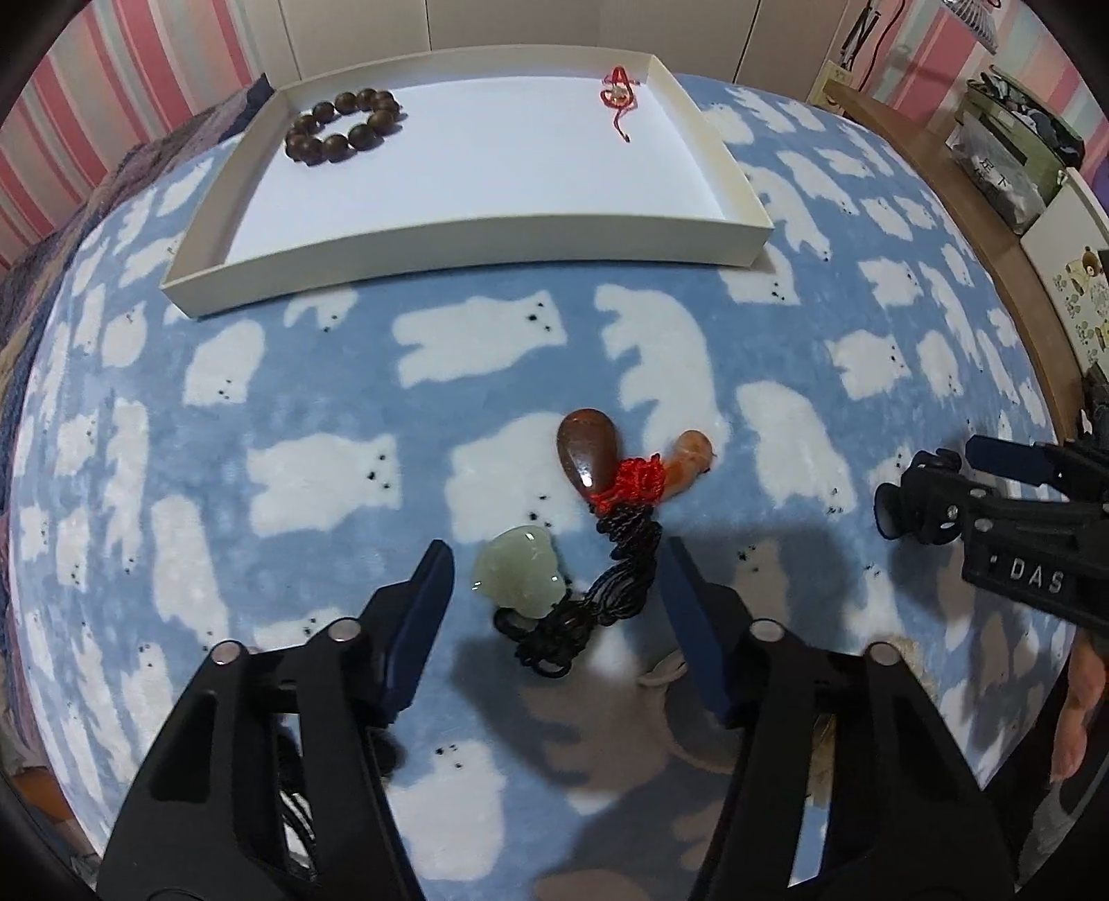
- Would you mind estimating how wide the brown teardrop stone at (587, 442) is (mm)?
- It's about 25 millimetres across.
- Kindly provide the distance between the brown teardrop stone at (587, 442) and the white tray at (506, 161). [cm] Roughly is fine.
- That's roughly 19 centimetres.
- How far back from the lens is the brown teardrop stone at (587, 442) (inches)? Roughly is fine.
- About 6 inches from the camera.
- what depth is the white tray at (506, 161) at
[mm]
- The camera is 227 millimetres from the white tray at (506, 161).
